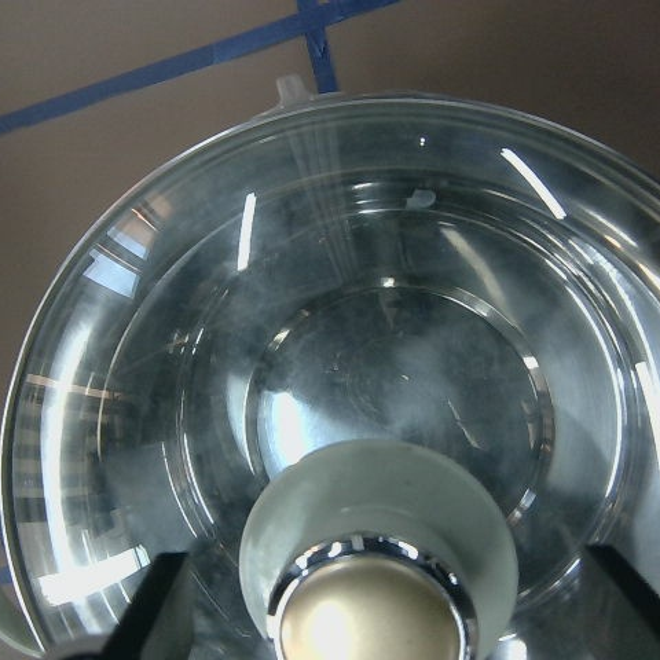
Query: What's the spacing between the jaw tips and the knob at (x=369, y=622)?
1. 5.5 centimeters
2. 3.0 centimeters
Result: 2
